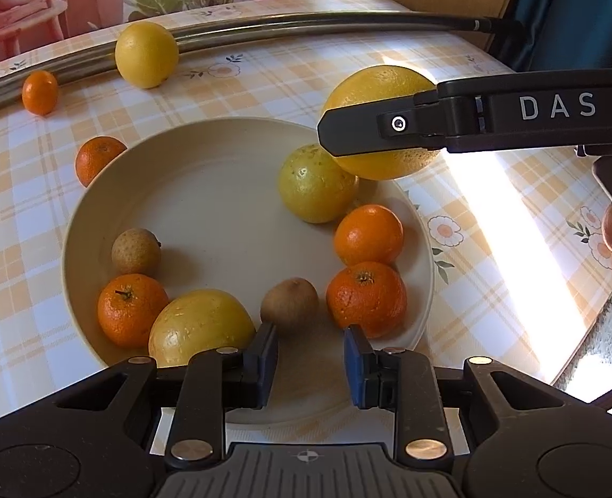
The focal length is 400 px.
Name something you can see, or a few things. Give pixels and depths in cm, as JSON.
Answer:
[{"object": "yellow-green fruit", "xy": [316, 184], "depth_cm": 21.6}, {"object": "cream plate", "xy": [209, 176], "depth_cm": 24.8}, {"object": "long metal pole", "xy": [262, 24], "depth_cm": 37.6}, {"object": "orange", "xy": [98, 158], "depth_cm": 21.5}, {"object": "lemon", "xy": [147, 54], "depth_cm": 27.7}]

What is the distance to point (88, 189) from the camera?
19.7 centimetres

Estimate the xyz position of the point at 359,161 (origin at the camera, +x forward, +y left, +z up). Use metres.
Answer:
(0.160, -0.022, 0.036)

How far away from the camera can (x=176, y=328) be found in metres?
0.142

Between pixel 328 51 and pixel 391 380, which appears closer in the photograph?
pixel 391 380

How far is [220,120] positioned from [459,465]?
244 mm

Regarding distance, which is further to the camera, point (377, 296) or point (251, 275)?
point (251, 275)

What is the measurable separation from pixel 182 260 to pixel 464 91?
0.547ft

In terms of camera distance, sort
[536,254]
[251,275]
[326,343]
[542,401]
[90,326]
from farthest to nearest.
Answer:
[536,254] → [251,275] → [326,343] → [90,326] → [542,401]

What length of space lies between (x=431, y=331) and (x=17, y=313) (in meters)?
0.233

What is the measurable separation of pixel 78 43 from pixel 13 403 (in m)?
0.399

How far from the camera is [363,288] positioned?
0.182m

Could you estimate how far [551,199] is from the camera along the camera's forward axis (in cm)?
30.5

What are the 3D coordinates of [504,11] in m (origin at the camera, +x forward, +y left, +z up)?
(0.576, -0.369, 0.437)

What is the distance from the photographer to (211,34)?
351 millimetres

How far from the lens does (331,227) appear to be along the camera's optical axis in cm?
23.9

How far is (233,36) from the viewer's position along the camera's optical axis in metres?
0.365

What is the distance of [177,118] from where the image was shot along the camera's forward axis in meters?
0.291
